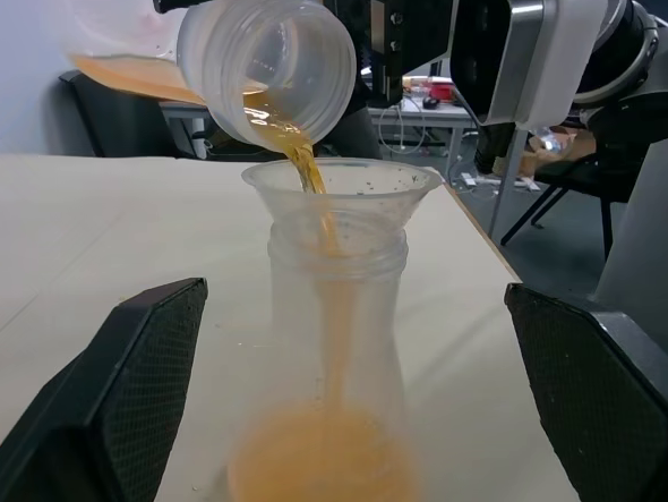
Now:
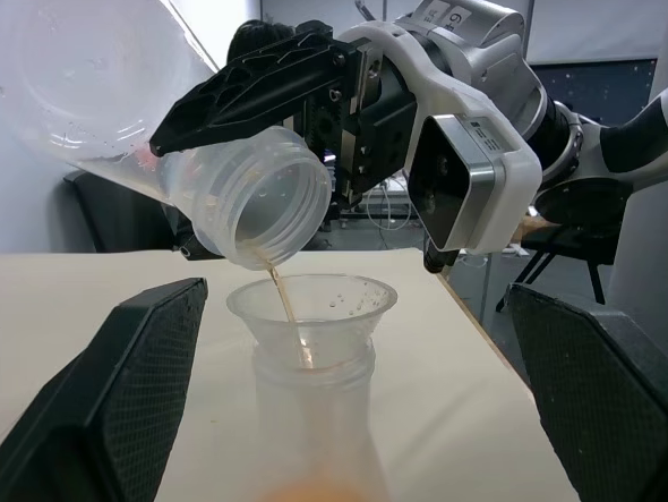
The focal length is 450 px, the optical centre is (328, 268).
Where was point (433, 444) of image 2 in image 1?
[452, 359]
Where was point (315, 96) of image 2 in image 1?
out of view
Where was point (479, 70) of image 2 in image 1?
out of view
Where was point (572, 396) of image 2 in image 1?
on the gripper
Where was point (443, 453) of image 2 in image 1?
[462, 368]
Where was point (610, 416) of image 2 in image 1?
on the gripper
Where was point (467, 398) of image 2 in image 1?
[486, 317]
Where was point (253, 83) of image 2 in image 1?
out of view
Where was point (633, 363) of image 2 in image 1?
on the gripper
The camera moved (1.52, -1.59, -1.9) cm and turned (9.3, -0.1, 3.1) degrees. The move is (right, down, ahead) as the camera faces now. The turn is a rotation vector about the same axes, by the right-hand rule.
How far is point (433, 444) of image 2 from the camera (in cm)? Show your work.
Match in image 1: (452, 359)
Lens distortion: small
With the camera's turn undone = (452, 359) rotated by (-9.3, 0.1, -3.1) degrees = (466, 431)
Disparity in x = 466 - 433 = 33 px
Pixels from centre = 466 - 328 = 138 px
Depth = (focal length * move right - pixels from centre * move ahead) / disparity = (450 * 1.52 - 138 * (-1.9)) / 33 = (684 - (-262.2)) / 33 = 946.2 / 33 = 28.7 cm
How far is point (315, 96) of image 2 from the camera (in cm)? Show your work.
Match in image 1: out of view, so can't triangulate
Depth by eye: about 15.5 cm
